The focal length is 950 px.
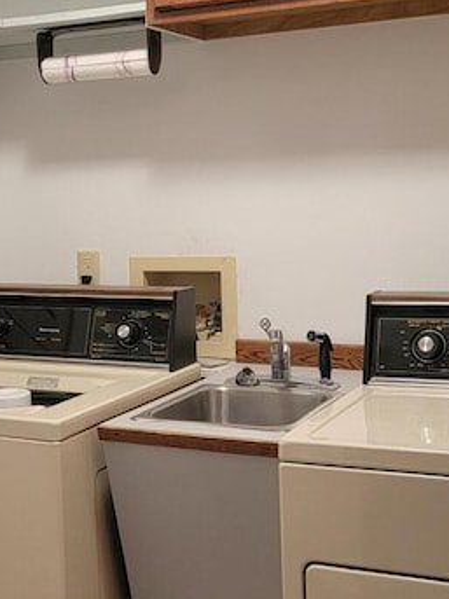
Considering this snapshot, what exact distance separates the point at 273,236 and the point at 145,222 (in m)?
0.36

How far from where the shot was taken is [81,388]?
2.10 metres

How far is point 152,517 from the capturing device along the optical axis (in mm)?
1846

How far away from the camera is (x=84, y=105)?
8.57 ft

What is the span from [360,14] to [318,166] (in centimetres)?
37

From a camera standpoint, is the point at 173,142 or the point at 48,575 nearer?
the point at 48,575

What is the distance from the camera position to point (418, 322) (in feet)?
6.73

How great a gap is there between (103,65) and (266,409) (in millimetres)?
937

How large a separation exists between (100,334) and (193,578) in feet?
2.22

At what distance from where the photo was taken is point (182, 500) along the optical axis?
5.94 feet

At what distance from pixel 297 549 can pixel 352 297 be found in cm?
89

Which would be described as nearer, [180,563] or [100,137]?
[180,563]

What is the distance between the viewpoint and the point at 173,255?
2.53 m

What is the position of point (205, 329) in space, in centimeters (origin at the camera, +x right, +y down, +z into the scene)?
(-5, 8, 250)

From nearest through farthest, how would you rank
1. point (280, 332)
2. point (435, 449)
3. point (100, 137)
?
point (435, 449)
point (280, 332)
point (100, 137)

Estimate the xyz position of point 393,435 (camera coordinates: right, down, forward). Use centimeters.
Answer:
(27, 22, 159)

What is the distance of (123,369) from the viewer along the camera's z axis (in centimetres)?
224

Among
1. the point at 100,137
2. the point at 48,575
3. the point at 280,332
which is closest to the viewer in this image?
the point at 48,575

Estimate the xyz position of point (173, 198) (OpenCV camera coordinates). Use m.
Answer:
(-0.14, -0.27, 2.52)

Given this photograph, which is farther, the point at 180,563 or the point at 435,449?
the point at 180,563

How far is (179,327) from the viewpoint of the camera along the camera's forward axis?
7.38ft

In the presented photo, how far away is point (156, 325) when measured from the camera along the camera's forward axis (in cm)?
224

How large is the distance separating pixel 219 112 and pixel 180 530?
1109 mm
